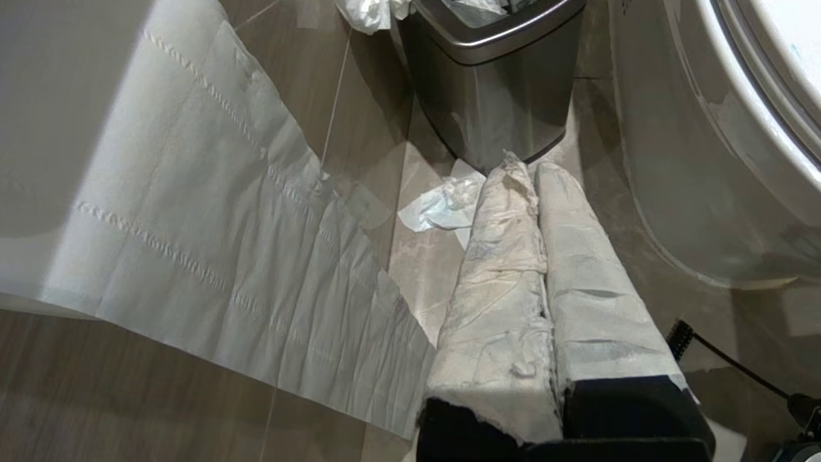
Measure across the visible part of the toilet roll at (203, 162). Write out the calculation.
Physical size ~ 9.5 cm
Endpoints: (145, 334), (243, 46)
Size in the image = sqrt((243 - 145)**2 + (334 - 46)**2) = 304 px
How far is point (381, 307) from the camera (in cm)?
34.4
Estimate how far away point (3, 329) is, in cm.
19.9
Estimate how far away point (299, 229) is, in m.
0.23
